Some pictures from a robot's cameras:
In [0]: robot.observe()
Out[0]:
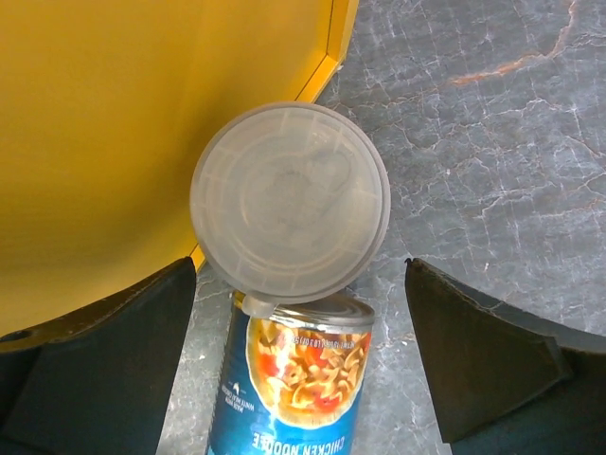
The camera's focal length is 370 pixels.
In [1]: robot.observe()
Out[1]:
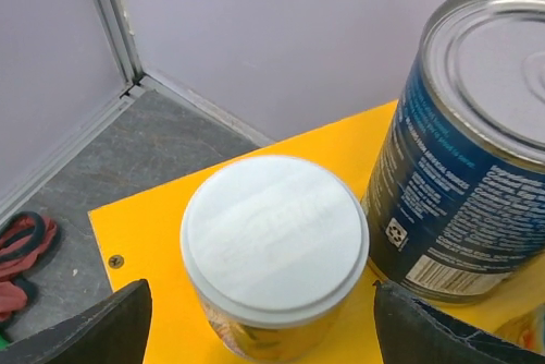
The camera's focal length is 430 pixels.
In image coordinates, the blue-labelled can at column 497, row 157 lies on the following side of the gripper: right.
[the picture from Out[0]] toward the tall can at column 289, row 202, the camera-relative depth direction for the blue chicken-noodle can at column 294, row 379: closer
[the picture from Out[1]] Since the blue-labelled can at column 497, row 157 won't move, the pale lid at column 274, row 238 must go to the right in the image to meet it.
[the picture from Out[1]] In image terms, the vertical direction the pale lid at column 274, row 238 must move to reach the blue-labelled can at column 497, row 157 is up.
